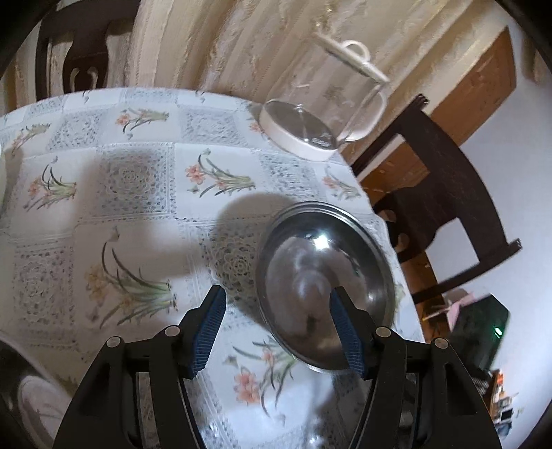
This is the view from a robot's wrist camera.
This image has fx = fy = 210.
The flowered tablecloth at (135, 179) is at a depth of 17.3 cm.
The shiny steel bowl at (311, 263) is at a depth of 20.3 cm.
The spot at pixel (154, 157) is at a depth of 19.5 cm.
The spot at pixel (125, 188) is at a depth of 16.4 cm.
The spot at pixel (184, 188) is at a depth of 19.6 cm.
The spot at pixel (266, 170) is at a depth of 26.1 cm.
